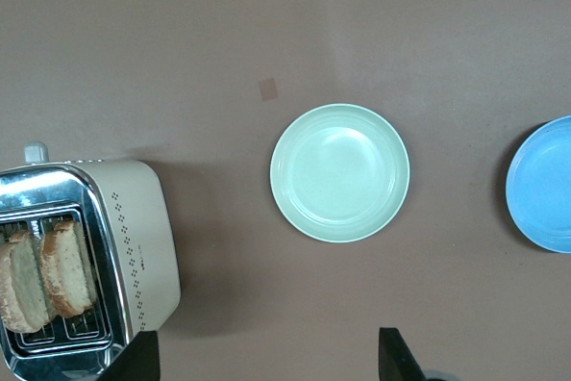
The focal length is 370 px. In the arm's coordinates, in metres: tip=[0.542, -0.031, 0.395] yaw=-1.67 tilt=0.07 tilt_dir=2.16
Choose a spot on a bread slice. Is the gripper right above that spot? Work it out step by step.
Bread slice: at (63, 257)
Going straight down, the gripper lands at: (302, 203)
Offset right in the image: about -0.230 m
Offset up in the image: about -0.020 m
Image right, in the arm's axes = (cos(yaw), sin(yaw)) = (cos(-1.67), sin(-1.67)) = (-0.099, -0.995)
Image up, in the arm's axes = (-sin(yaw), cos(yaw)) = (0.995, -0.099)
Move = offset right * image right + offset up * image up = -0.230 * (-0.099, -0.995) + (-0.020) * (0.995, -0.099) = (0.003, 0.231) m
Goal = tip + move = (0.542, -0.031) + (0.003, 0.231) = (0.545, 0.200) m
Length of the move = sqrt(0.003^2 + 0.231^2) = 0.231 m
Lined up (within 0.02 m)? 0.231 >= 0.02, so no
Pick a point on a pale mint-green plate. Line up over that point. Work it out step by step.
Pale mint-green plate: at (339, 167)
Going straight down, the gripper lands at: (302, 203)
Offset right in the image: about 0.057 m
Offset up in the image: about 0.051 m
Image right, in the arm's axes = (cos(yaw), sin(yaw)) = (cos(-1.67), sin(-1.67)) = (-0.099, -0.995)
Image up, in the arm's axes = (-sin(yaw), cos(yaw)) = (0.995, -0.099)
Move = offset right * image right + offset up * image up = 0.057 * (-0.099, -0.995) + 0.051 * (0.995, -0.099) = (0.045, -0.062) m
Goal = tip + move = (0.542, -0.031) + (0.045, -0.062) = (0.587, -0.093) m
Length of the move = sqrt(0.045^2 + (-0.062)^2) = 0.077 m
Lined up before the move (within 0.02 m)? 0.077 >= 0.02, so no
